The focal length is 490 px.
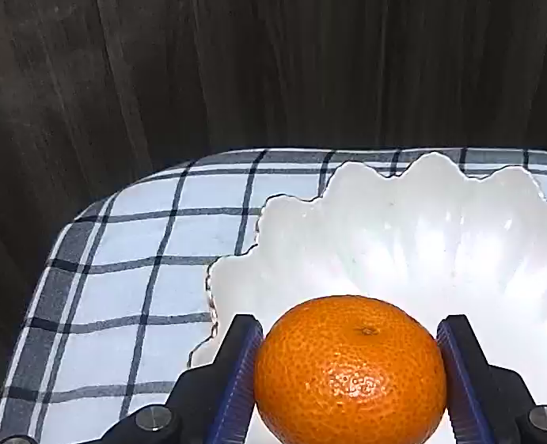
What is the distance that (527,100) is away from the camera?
570 mm

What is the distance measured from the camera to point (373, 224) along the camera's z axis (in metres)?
0.329

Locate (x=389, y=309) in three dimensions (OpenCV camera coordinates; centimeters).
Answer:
(2.6, 2.0, 10.8)

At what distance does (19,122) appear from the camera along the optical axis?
43.9 cm

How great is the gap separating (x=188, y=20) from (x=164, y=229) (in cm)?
25.3

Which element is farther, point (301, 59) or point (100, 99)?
point (301, 59)

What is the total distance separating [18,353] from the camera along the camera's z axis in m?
0.300

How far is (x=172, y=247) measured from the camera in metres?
0.374

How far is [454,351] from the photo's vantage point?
3.68 inches

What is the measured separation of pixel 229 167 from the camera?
1.455ft

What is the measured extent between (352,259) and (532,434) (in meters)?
0.262

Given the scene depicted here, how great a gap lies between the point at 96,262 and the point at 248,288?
0.152 metres

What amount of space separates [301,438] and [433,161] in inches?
10.68

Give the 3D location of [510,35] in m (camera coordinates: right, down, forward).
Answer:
(0.301, -0.243, 0.542)

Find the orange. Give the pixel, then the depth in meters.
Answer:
[351,381], 0.092 meters

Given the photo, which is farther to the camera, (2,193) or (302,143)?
(302,143)

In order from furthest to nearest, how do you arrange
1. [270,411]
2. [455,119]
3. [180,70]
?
[455,119] > [180,70] > [270,411]

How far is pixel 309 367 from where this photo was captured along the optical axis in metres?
0.096
